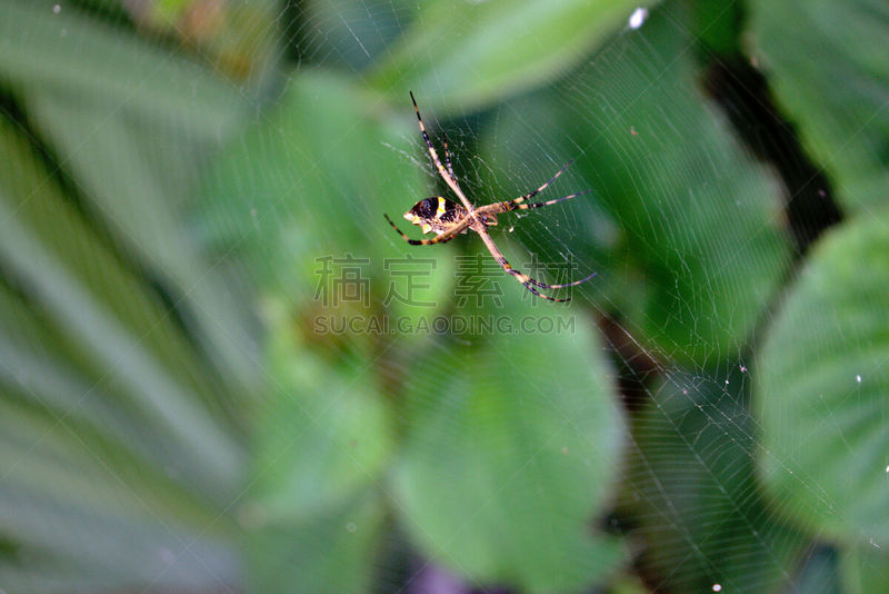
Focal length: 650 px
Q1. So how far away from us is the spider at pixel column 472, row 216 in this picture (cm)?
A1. Approx. 11.8 centimeters

